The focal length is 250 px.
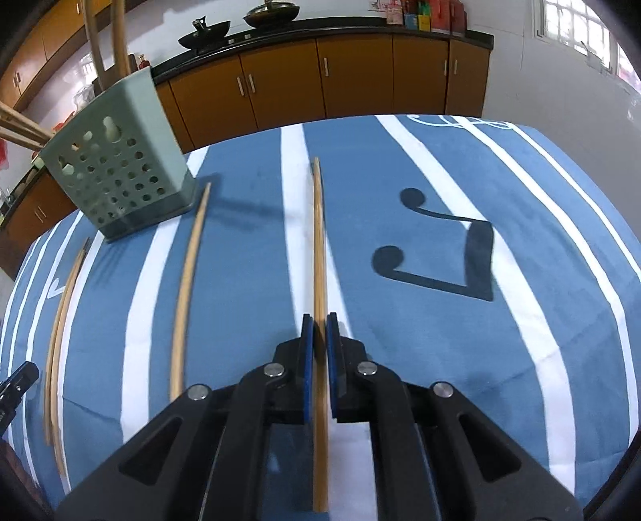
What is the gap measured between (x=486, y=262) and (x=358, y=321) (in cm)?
9.9

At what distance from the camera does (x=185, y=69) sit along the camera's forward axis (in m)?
0.78

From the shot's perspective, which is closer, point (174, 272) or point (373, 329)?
point (373, 329)

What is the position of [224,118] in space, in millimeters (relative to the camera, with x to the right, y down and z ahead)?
(-495, -749, 1060)

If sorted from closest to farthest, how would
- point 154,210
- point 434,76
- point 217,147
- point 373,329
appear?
1. point 373,329
2. point 154,210
3. point 217,147
4. point 434,76

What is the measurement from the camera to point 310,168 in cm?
22.3

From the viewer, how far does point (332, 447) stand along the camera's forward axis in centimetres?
9.1

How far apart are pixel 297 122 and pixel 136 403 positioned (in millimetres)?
1376

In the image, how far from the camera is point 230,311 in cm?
14.1

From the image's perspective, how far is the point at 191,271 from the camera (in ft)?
0.53

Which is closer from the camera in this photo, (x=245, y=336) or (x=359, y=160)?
(x=245, y=336)

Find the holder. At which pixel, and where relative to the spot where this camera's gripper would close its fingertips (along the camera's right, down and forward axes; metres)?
(120, 180), offset (-0.179, -0.109, 0.029)

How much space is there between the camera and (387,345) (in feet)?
0.39

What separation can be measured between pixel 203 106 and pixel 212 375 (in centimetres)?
132.2

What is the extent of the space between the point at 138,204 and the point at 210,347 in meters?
0.16

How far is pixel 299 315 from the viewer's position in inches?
5.33

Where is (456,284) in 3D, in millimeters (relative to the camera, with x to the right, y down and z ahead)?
(84, 14, 134)

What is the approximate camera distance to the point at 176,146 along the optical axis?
0.19 meters
